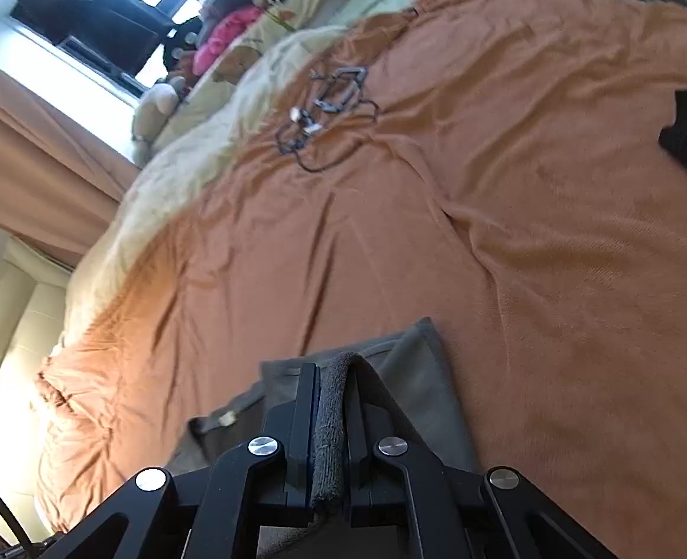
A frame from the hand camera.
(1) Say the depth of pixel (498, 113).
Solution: The depth is 0.288 meters.
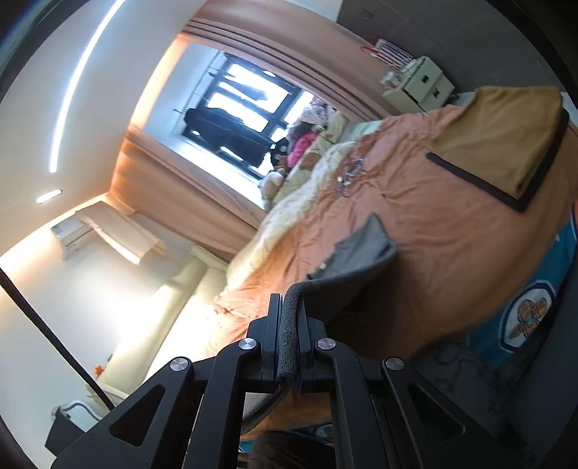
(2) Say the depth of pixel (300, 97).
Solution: The depth is 2.137 meters.
